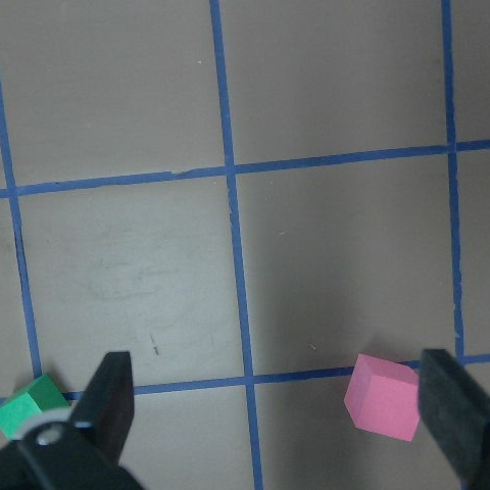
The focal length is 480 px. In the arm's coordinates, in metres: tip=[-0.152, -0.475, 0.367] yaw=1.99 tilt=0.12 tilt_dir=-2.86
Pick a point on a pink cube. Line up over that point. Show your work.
Pink cube: at (383, 387)
Spot straight below the gripper: (254, 248)
Offset right in the image: about 0.122 m
Offset up in the image: about -0.133 m
Image right, in the arm's axes = (cos(yaw), sin(yaw)) = (cos(1.99), sin(1.99)) = (-0.407, 0.913)
Image up, in the arm's axes = (-sin(yaw), cos(yaw)) = (-0.913, -0.407)
Move = offset right * image right + offset up * image up = 0.122 * (-0.407, 0.913) + (-0.133) * (-0.913, -0.407) = (0.072, 0.166) m
Goal = tip + move = (-0.152, -0.475) + (0.072, 0.166) = (-0.080, -0.309) m
Distance to move = sqrt(0.072^2 + 0.166^2) = 0.181 m
Lined up before moving (within 0.02 m)? 0.181 >= 0.02, so no
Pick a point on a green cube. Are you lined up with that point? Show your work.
Green cube: at (41, 395)
Spot straight below the gripper: (254, 248)
Offset right in the image: about -0.231 m
Offset up in the image: about -0.150 m
Image right, in the arm's axes = (cos(yaw), sin(yaw)) = (cos(1.99), sin(1.99)) = (-0.407, 0.913)
Image up, in the arm's axes = (-sin(yaw), cos(yaw)) = (-0.913, -0.407)
Move = offset right * image right + offset up * image up = -0.231 * (-0.407, 0.913) + (-0.150) * (-0.913, -0.407) = (0.231, -0.150) m
Goal = tip + move = (-0.152, -0.475) + (0.231, -0.150) = (0.079, -0.625) m
Distance to move = sqrt(0.231^2 + (-0.150)^2) = 0.275 m
Lined up (within 0.02 m)? 0.275 >= 0.02, so no
